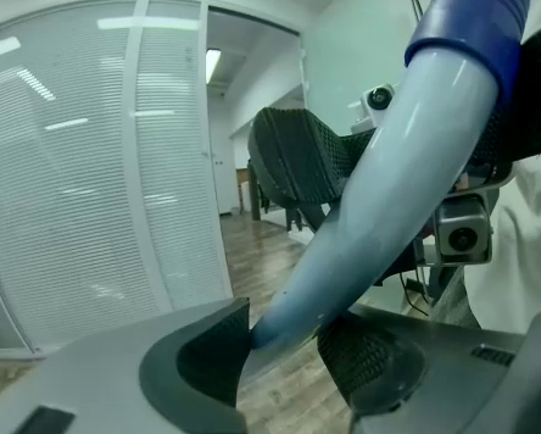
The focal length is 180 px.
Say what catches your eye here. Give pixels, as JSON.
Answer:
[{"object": "pole", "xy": [373, 215]}]

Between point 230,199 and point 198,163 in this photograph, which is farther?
point 230,199

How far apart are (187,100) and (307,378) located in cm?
176.0

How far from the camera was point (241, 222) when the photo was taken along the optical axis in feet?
14.343

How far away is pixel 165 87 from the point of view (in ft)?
3.037

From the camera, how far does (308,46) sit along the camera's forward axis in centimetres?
127.7

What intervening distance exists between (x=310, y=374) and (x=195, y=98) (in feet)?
5.798

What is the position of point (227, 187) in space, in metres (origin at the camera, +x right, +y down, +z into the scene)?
(-1.236, -0.845, 5.152)

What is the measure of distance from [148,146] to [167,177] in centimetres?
22.0

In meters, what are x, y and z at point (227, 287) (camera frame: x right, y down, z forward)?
(-0.329, 0.532, 1.346)

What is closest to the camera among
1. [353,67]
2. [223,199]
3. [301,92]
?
[353,67]

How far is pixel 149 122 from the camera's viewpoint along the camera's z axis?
0.930m

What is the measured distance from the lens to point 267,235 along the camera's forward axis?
126.04 inches

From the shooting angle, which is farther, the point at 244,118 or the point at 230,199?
the point at 230,199

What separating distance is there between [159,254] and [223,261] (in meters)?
0.442

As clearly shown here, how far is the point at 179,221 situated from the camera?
44.19 inches

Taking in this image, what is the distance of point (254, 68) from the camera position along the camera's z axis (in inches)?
118.25

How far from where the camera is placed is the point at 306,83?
4.737ft
